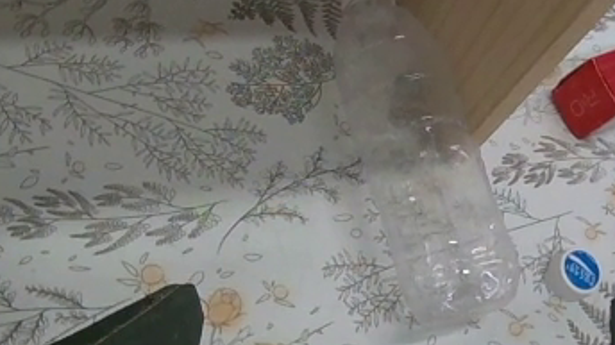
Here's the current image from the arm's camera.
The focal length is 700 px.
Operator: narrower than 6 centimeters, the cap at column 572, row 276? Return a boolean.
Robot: true
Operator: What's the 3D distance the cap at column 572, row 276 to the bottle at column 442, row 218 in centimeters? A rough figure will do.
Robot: 9 centimeters
